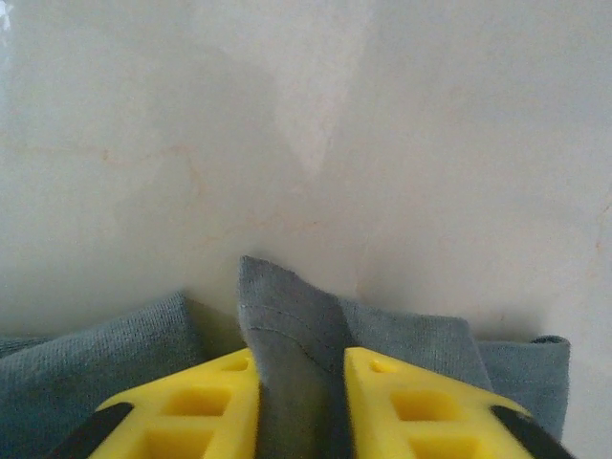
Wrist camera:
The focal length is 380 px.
[INFO] the dark grey t-shirt seen at (287, 306) depth (from camera): 9.6cm
[INFO] range to the point at (171, 264): 9.9cm
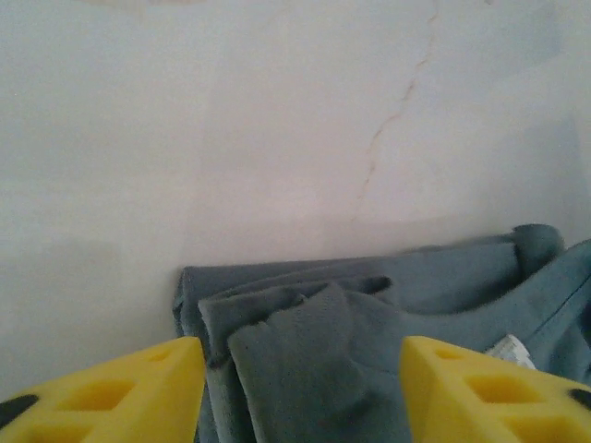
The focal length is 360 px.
[INFO] the point at (123, 212) depth (from camera): 12.1cm
[INFO] range to the point at (473, 266): 17.4cm
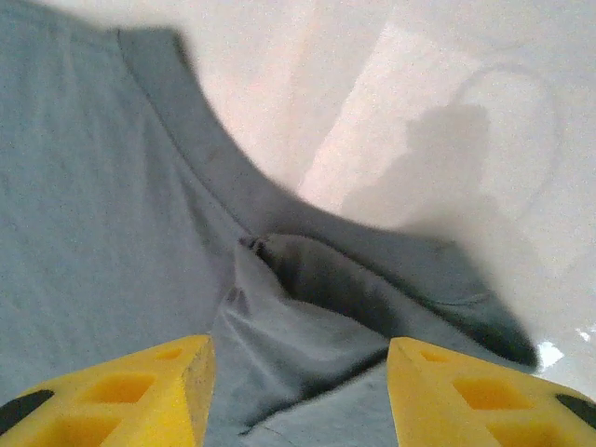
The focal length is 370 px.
[INFO] the point at (449, 169) depth (from camera): 14.0cm
[INFO] range to the point at (441, 392): 6.5cm
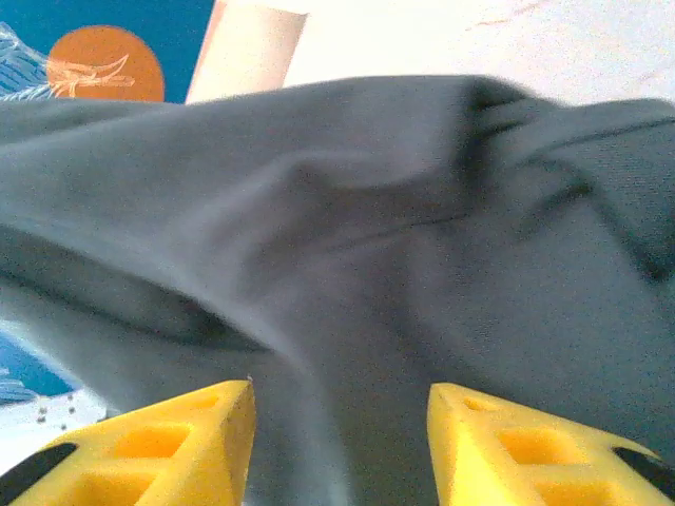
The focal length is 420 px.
[INFO] the point at (622, 45) depth (from camera): 22.4cm
[INFO] range to the point at (186, 39): 64.7cm
